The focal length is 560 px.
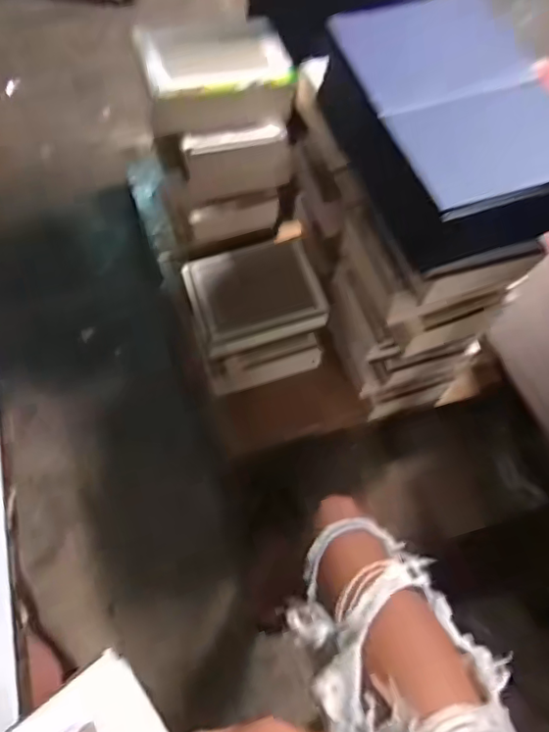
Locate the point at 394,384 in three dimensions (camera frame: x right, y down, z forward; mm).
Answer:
(210, 30, 984)

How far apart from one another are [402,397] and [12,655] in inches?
32.17

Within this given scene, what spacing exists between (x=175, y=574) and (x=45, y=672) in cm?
27.1

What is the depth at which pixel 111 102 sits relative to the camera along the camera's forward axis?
1623 millimetres

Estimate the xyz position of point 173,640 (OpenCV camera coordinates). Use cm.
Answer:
(-19.6, 52.4, 112.2)

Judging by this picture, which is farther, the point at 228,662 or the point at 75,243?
the point at 75,243

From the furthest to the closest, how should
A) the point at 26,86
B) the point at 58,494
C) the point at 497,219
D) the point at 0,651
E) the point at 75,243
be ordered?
the point at 26,86
the point at 75,243
the point at 58,494
the point at 497,219
the point at 0,651

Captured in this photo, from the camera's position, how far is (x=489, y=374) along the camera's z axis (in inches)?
48.40

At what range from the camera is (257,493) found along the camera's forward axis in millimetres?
1186

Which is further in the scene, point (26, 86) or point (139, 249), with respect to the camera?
point (26, 86)

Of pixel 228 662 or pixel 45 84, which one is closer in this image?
pixel 228 662

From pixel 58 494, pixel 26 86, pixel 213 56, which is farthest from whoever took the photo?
pixel 26 86

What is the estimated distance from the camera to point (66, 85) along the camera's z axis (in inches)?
64.61

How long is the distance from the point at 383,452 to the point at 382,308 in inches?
19.04

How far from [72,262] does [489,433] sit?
1.032 m

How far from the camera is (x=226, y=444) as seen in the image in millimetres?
1198

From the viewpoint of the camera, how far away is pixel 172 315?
123.3 cm

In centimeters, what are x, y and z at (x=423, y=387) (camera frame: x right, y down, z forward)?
(27.4, 3.7, 104.1)

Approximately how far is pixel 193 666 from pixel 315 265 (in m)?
0.800

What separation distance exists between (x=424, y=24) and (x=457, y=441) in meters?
0.884

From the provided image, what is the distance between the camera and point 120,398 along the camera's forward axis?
122.9 centimetres

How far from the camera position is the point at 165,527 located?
46.20 inches

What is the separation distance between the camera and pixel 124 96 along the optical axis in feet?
5.329
